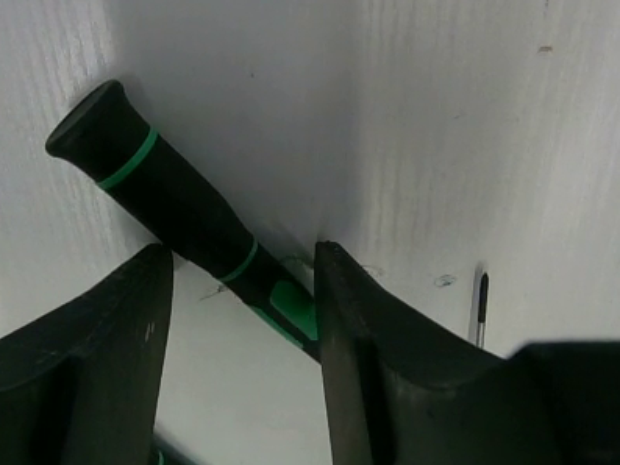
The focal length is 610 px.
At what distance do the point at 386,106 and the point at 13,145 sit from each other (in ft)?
0.272

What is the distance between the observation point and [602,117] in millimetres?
141

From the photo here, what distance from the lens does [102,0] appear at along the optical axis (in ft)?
0.376

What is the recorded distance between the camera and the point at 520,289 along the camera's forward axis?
0.545 ft

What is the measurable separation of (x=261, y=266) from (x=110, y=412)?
0.058 m

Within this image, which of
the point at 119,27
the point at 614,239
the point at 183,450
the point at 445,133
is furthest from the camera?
the point at 183,450

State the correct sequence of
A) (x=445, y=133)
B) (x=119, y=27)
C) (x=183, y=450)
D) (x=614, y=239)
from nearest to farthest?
(x=119, y=27) → (x=445, y=133) → (x=614, y=239) → (x=183, y=450)

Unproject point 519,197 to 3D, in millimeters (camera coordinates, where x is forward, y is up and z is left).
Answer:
(150, 9, -50)

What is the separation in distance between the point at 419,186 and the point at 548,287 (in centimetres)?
5.0

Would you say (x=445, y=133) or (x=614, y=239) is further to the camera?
(x=614, y=239)

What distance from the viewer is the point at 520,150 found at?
14.3 centimetres

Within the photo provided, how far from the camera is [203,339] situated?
0.165 meters

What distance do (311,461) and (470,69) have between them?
129 millimetres

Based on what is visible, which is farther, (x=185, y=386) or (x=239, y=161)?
(x=185, y=386)

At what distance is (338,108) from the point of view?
0.435ft

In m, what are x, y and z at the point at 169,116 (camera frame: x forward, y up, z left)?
(0.129, 0.025, 0.031)

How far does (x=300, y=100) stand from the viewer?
13.1 cm

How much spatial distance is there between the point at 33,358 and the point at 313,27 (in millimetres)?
82

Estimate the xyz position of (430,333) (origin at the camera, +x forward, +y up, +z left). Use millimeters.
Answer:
(90, -14, -17)

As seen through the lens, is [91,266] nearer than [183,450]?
Yes

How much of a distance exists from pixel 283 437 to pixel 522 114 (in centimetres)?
11.6

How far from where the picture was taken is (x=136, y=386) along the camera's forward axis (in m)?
0.108

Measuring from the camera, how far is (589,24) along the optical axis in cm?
12.8
